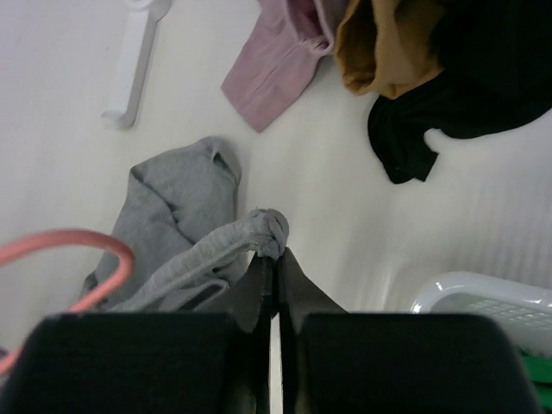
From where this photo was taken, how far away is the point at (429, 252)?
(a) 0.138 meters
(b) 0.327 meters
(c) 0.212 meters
(b) 0.327 meters
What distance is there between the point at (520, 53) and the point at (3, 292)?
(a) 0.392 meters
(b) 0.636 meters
(b) 0.636 meters
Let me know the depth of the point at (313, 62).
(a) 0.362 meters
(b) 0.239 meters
(a) 0.362 meters
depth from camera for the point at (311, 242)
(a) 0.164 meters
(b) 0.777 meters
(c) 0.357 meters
(c) 0.357 meters
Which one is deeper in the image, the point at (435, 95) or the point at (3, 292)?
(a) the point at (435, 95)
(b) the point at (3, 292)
(b) the point at (3, 292)
